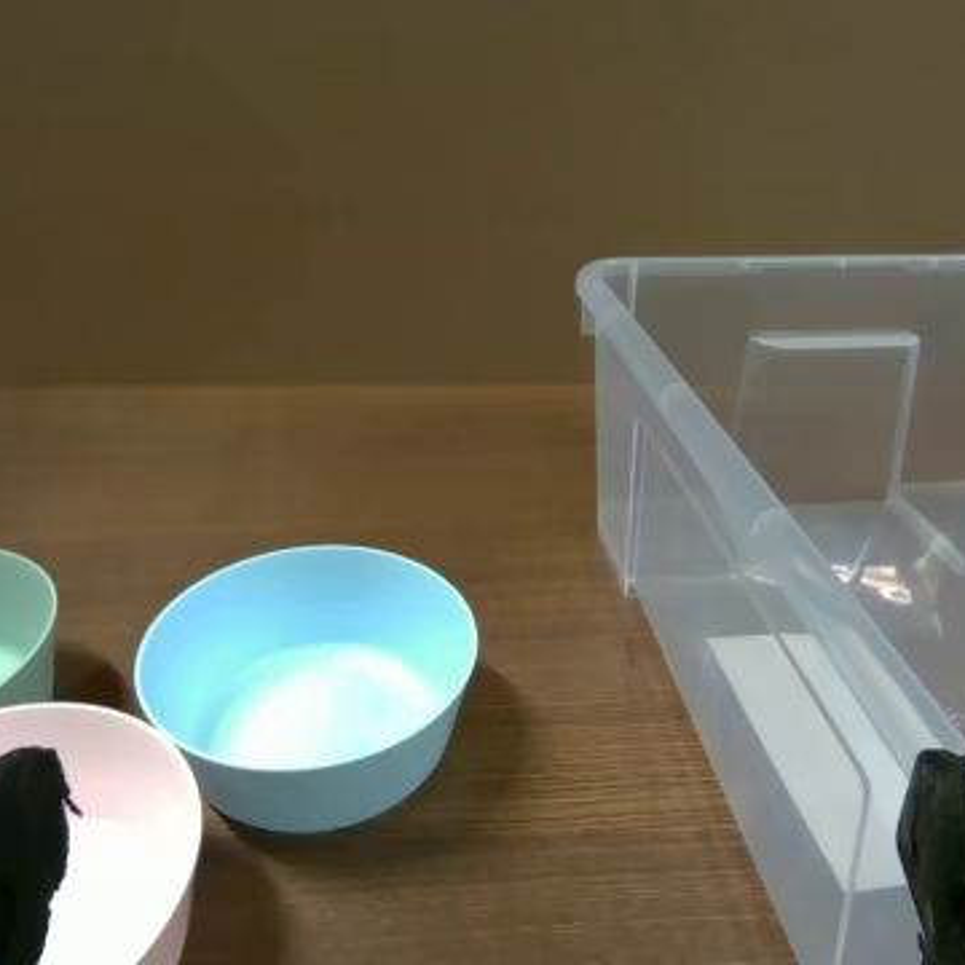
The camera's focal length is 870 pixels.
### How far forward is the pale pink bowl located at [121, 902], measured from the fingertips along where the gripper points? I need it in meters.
approximately 0.110m

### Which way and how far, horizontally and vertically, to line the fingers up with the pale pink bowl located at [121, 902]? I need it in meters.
left by 0.112m; down by 0.158m

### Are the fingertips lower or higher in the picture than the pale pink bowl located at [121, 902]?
higher

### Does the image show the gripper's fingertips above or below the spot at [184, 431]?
below

